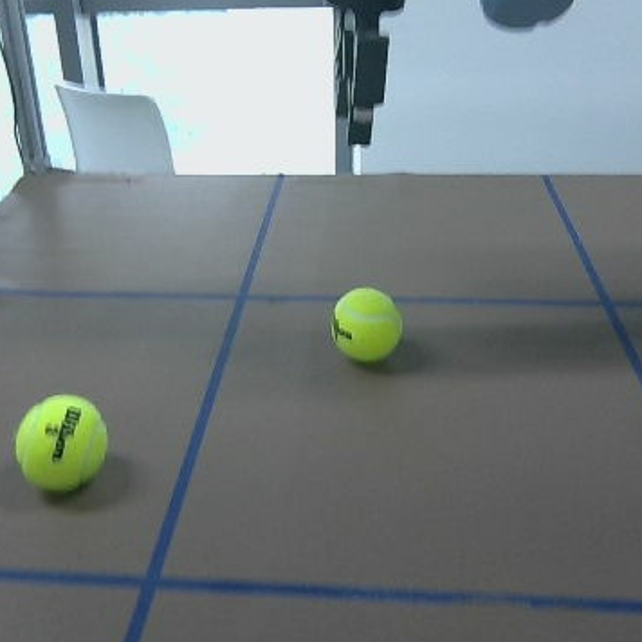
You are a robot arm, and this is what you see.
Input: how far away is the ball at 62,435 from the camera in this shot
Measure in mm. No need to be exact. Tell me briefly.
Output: Approximately 625 mm.
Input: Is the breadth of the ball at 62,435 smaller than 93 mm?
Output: Yes.
